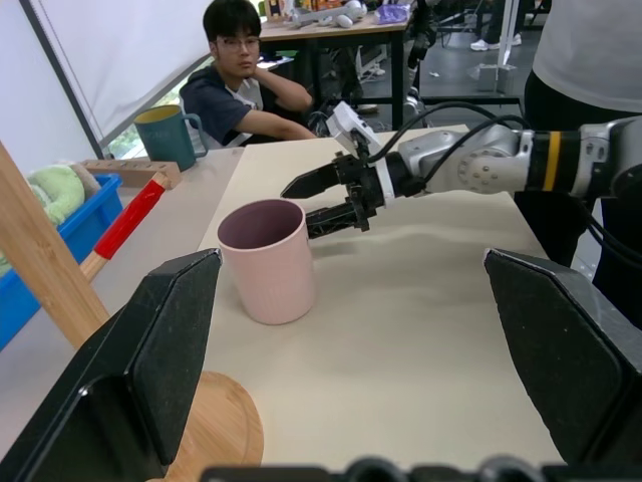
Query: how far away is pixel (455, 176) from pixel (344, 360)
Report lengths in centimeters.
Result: 21.0
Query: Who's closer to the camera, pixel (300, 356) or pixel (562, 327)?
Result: pixel (562, 327)
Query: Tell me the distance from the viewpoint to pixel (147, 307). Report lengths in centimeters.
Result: 7.0
